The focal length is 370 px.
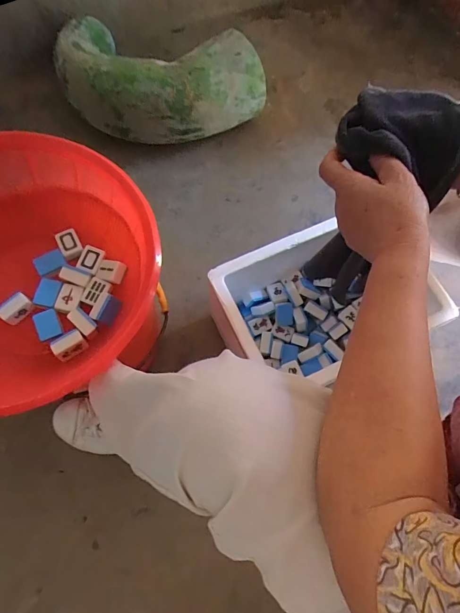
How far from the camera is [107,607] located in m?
0.585

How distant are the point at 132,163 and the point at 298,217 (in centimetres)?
41.1

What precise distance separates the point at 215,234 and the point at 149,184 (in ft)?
0.632

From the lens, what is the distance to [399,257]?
281mm

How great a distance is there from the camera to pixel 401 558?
0.175 m

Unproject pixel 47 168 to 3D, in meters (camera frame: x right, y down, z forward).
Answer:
(-0.250, -0.189, 0.502)

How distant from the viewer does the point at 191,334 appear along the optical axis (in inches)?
29.39

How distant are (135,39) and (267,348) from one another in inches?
44.58

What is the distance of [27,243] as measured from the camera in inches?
21.62

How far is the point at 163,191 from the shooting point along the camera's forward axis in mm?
844

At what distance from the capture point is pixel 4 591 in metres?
0.591

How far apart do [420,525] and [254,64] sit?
2.859ft

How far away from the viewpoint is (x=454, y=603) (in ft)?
0.474

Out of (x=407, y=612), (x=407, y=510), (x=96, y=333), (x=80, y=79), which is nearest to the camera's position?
(x=407, y=612)

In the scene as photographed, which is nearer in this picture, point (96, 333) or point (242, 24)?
point (96, 333)

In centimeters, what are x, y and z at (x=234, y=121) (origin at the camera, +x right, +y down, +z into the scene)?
(0.9, -43.3, 85.2)

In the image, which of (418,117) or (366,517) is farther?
(418,117)

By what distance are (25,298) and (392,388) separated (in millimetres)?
463

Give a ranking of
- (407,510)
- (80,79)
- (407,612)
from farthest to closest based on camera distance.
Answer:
(80,79), (407,510), (407,612)

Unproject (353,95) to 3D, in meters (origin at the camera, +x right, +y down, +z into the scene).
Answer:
(0.345, -0.591, 1.021)

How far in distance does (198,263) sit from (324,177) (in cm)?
48.5

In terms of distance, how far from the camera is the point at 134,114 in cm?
78.2

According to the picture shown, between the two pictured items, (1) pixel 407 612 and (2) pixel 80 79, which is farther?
(2) pixel 80 79
